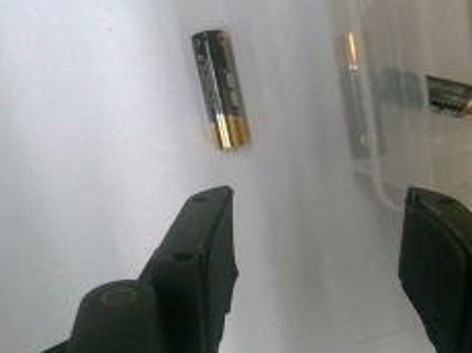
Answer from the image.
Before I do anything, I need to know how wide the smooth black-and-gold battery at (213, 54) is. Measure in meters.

0.016 m

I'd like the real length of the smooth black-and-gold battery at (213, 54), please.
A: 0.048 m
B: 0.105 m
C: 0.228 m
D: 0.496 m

A

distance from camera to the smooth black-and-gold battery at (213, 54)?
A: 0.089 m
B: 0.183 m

B

